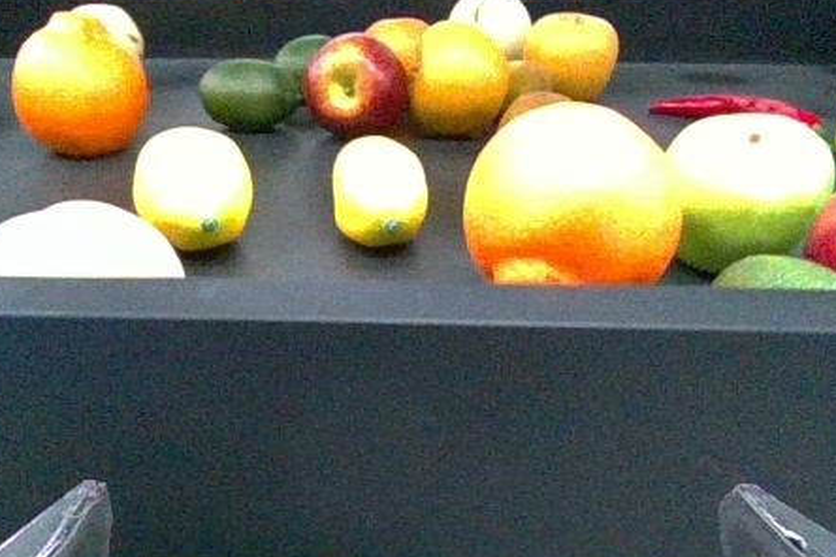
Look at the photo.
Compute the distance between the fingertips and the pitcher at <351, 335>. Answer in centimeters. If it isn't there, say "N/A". N/A
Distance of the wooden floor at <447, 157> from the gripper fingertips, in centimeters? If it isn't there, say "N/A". N/A
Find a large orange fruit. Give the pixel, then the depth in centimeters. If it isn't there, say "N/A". <573, 196>, 28.5 cm
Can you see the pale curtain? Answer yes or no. no
